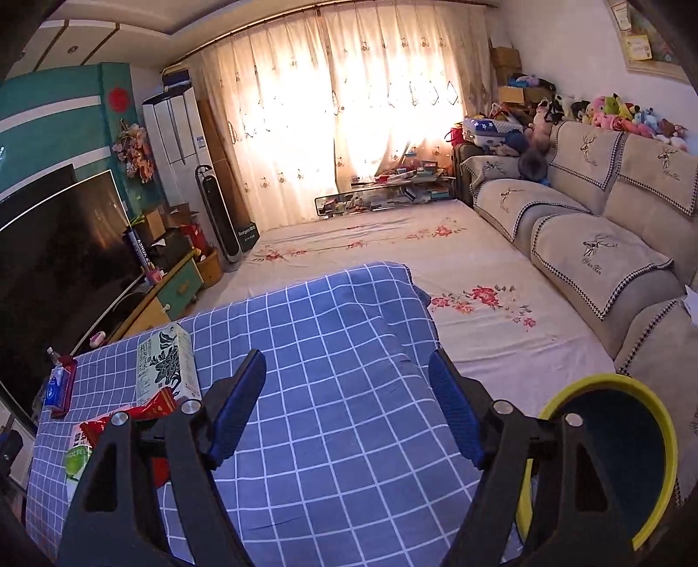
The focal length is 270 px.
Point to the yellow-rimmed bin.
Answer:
(611, 382)

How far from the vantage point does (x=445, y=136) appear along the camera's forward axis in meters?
2.220

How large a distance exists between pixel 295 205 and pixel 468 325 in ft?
7.197

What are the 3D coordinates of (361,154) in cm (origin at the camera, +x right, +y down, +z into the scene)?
(14.6, -128.4, 240.6)

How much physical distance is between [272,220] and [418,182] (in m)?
1.529

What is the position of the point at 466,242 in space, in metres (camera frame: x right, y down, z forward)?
(0.724, -0.261, 1.500)

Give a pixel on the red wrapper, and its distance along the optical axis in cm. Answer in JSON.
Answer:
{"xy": [154, 406], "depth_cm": 17.0}

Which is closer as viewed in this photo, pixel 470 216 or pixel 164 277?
pixel 164 277

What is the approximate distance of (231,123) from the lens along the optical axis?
2.169 meters

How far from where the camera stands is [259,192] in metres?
2.555

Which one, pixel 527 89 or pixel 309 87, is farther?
pixel 309 87

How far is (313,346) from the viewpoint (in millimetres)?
273

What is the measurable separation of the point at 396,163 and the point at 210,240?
6.282 ft

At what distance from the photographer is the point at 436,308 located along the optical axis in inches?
42.15

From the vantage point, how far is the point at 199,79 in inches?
70.44

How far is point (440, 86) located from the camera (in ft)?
6.408

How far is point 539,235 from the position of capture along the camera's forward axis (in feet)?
3.389

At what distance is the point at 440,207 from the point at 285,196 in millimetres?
1516

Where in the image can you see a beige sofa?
(589, 244)

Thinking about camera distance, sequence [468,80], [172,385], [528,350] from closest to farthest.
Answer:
[172,385] → [528,350] → [468,80]
